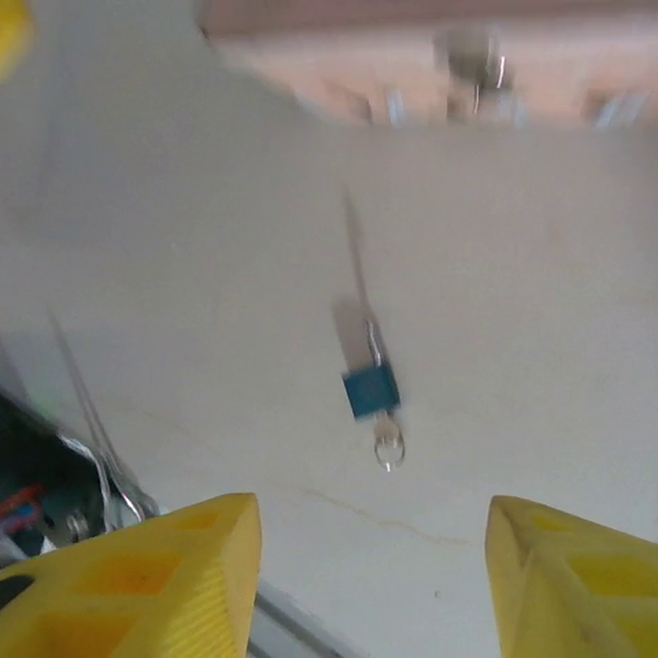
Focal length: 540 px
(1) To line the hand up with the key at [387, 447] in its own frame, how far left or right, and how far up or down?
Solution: right 0.8 cm, then down 10.8 cm
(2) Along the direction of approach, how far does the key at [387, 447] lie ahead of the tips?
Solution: roughly 15.3 cm
